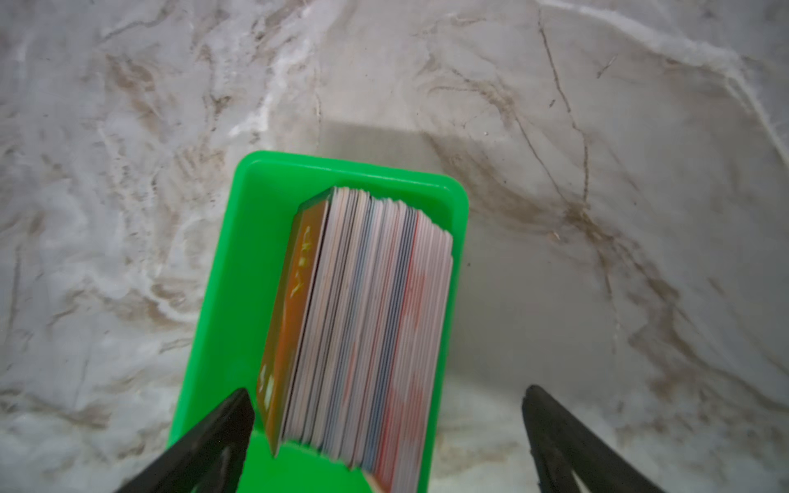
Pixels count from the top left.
hand move to the green tray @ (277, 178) ... 50 millimeters left, 58 millimeters up, 58 millimeters forward
